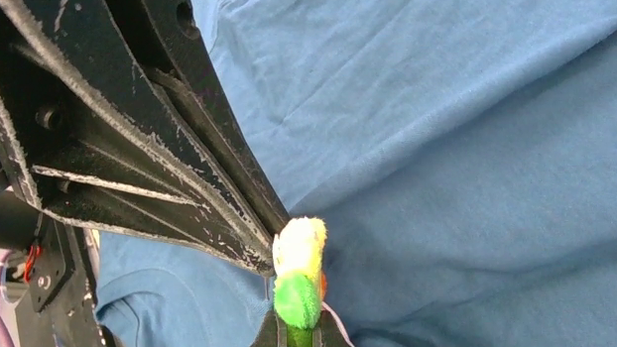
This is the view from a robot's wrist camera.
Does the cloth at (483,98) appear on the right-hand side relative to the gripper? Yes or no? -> Yes
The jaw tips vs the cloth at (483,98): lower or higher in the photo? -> Lower
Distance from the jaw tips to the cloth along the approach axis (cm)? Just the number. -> 10.1
